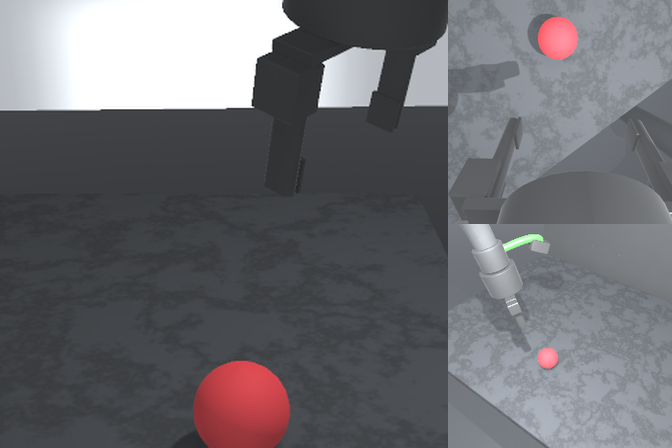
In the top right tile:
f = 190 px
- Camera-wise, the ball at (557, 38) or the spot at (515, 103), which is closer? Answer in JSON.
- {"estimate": "ball at (557, 38)"}
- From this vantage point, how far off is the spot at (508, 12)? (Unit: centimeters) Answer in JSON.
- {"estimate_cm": 33.2}
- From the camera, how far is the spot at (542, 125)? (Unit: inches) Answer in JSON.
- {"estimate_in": 15.8}
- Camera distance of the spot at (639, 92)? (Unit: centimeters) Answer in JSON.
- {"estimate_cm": 40.7}
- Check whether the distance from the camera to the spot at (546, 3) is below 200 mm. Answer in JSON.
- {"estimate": false}
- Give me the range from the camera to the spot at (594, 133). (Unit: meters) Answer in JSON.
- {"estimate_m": 0.421}
